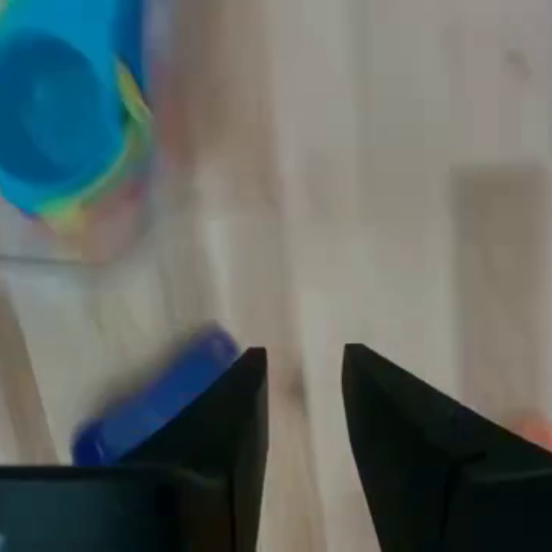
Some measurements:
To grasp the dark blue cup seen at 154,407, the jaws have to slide left.
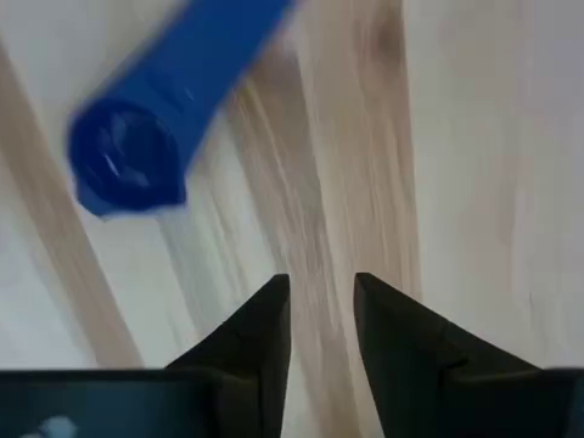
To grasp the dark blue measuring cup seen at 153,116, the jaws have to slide left.
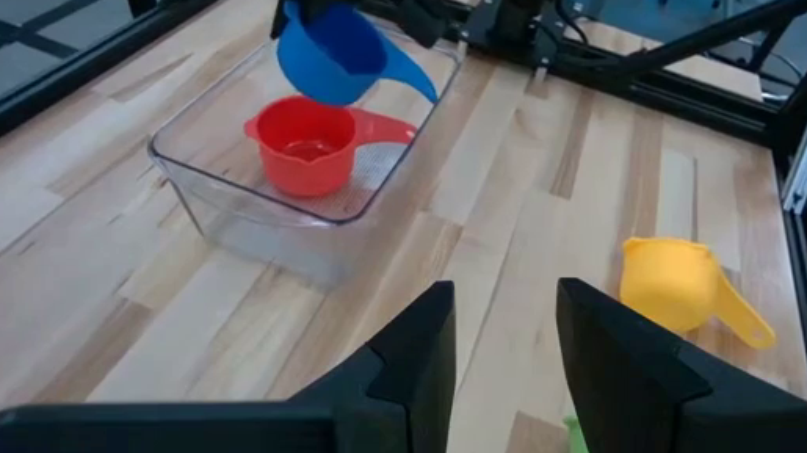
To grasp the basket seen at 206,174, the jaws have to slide left.
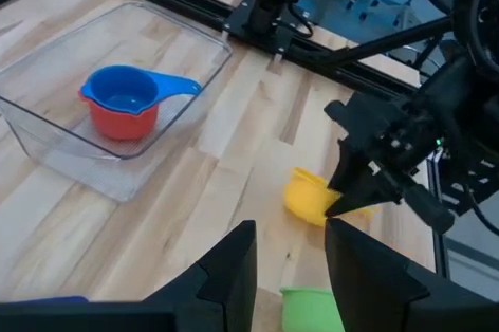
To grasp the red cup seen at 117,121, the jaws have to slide left.
